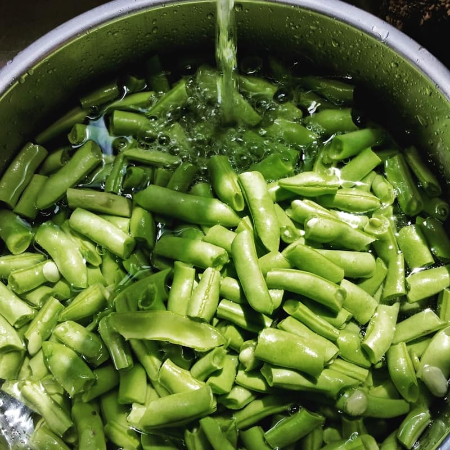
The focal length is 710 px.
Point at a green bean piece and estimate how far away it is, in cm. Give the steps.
Pixel: (167, 328)
Opposite edges: (108, 318), (224, 340)
Apparent span = √((224 − 108)² + (340 − 318)²) = 118 px
Actual span ≈ 5.6 cm
Depth = focal length × actual span / apparent span = 710 × 5.6 / 118 = 33.7 cm
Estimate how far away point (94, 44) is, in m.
0.384
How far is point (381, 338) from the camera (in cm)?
34.4
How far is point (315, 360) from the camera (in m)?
0.326
